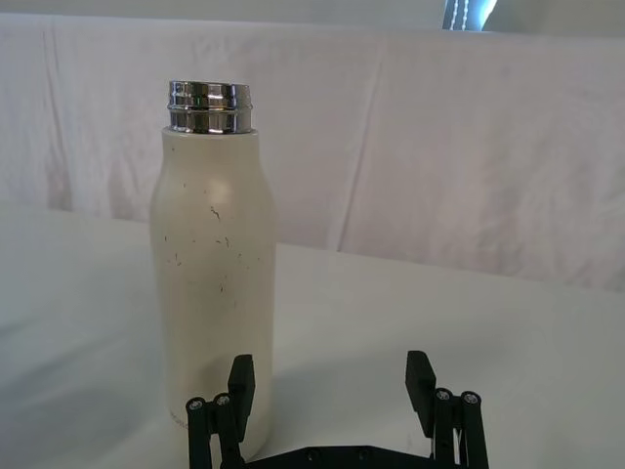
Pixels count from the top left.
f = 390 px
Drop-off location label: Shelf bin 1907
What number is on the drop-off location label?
The drop-off label gives bin number 1907.
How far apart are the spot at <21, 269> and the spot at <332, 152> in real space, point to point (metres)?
about 0.43 meters
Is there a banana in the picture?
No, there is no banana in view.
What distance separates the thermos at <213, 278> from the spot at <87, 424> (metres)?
about 0.17 meters
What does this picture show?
A scuffed cream-coloured bottle with a shiny metal neck stands on a white surface in front of a pale cloth, with black gripper fingers at the bottom of the view.
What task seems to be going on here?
Possibly reaching to grasp a bottle
